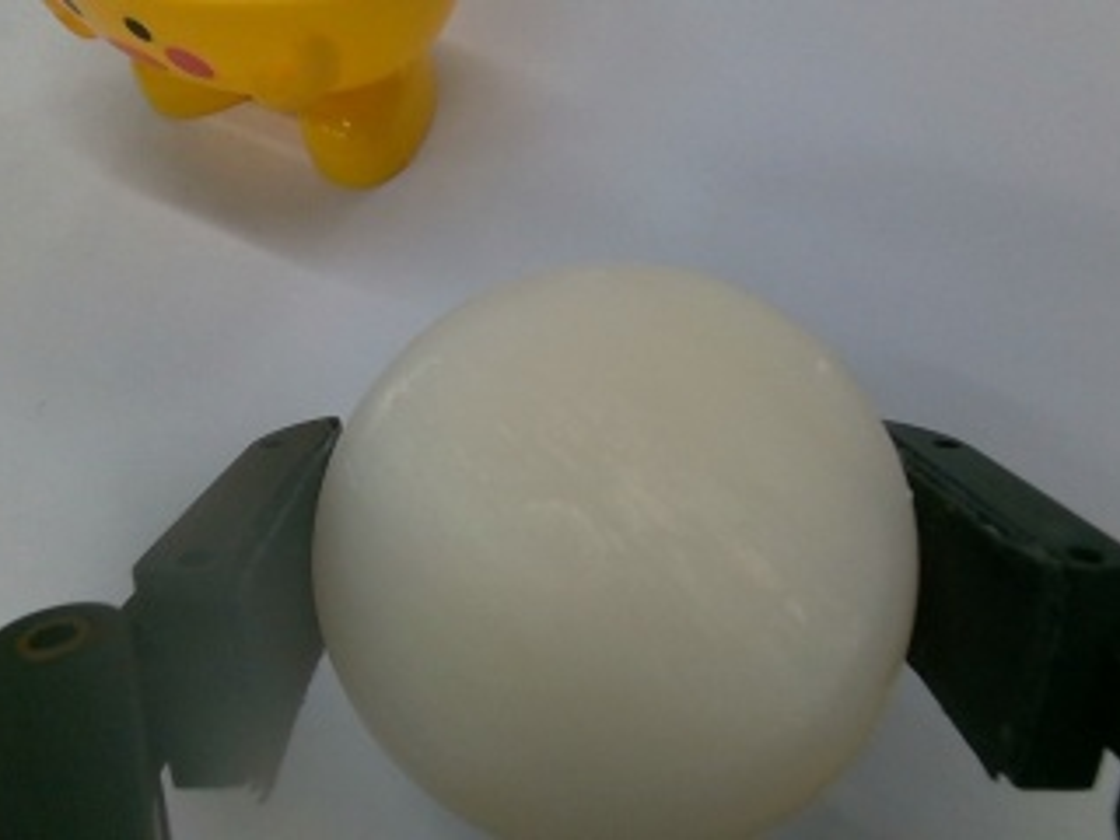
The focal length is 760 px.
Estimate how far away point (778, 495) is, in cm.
7.3
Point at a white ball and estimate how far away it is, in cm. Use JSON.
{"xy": [614, 540], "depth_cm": 7.1}
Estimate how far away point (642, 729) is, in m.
0.068
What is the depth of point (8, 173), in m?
0.213
